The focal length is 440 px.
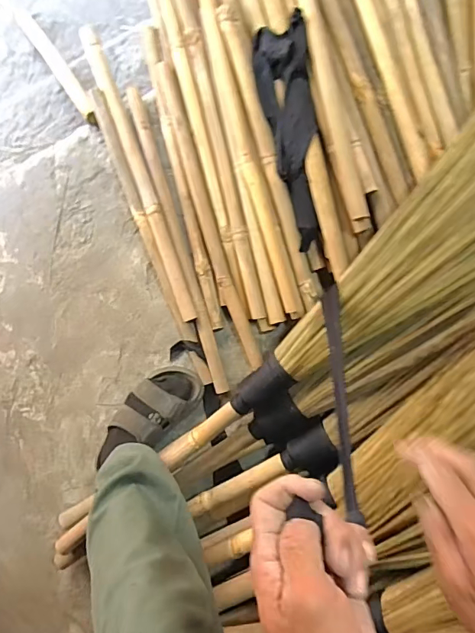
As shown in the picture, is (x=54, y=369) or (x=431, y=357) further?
(x=54, y=369)

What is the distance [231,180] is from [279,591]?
761 mm

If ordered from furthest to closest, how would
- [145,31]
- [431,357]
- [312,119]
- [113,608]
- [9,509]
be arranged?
1. [9,509]
2. [145,31]
3. [312,119]
4. [431,357]
5. [113,608]

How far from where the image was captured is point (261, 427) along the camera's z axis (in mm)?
852

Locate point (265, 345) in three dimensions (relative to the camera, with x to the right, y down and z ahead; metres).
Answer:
(0.059, 0.061, 0.937)

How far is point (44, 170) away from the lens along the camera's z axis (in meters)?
0.973

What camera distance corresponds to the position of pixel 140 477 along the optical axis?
76.7cm

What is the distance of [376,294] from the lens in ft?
2.260

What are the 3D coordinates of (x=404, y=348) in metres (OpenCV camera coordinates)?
(0.263, 0.051, 0.700)

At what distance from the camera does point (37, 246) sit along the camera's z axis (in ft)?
3.202

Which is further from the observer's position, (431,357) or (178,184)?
(178,184)

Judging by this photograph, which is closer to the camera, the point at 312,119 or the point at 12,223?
the point at 312,119

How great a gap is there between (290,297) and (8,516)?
81.9 centimetres

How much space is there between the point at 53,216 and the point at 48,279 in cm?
13.9

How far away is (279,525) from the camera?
297 millimetres

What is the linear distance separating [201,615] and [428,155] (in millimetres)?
811

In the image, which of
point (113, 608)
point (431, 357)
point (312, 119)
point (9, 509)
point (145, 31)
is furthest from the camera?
point (9, 509)

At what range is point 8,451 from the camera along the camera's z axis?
39.20 inches

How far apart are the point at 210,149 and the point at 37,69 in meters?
0.824

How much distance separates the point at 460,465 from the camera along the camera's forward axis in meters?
0.358

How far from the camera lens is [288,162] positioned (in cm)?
83.2

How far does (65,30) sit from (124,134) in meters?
0.666

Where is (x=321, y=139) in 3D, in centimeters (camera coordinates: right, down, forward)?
(15.7, -33.1, 82.7)
